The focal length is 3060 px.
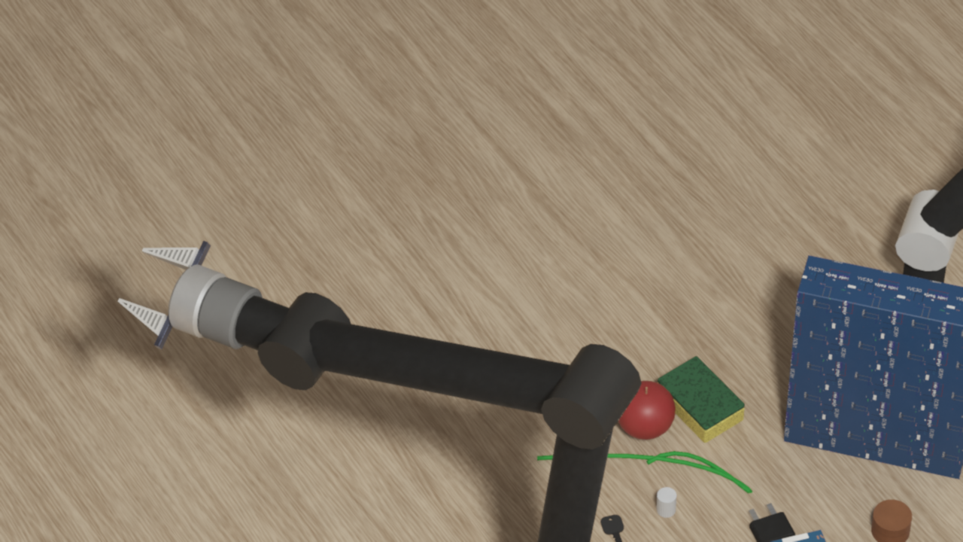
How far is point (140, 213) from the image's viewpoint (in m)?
3.819

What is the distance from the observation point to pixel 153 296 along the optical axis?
373.1 cm

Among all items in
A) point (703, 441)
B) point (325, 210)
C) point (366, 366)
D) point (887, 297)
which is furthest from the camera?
point (325, 210)

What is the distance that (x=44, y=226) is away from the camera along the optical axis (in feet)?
12.491

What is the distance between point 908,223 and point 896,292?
0.202 m

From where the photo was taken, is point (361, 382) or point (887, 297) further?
point (361, 382)

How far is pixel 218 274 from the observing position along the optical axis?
10.617 feet

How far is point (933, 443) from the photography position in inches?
137.46

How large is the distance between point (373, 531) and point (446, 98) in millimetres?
686

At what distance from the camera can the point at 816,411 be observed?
350.8cm

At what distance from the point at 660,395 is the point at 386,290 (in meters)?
0.394

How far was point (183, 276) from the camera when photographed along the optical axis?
3227 millimetres

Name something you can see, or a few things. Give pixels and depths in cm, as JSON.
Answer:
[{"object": "key", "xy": [612, 526], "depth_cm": 349.1}, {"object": "cap", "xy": [666, 502], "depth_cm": 348.0}]

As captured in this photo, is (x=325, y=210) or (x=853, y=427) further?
(x=325, y=210)

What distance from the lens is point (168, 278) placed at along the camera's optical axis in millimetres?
3748

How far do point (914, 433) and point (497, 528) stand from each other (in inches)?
19.19

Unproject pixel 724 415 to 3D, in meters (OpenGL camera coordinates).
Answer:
(0.282, -0.168, -3.555)

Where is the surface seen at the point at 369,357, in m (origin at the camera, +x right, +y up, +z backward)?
(-0.115, -0.088, -3.120)
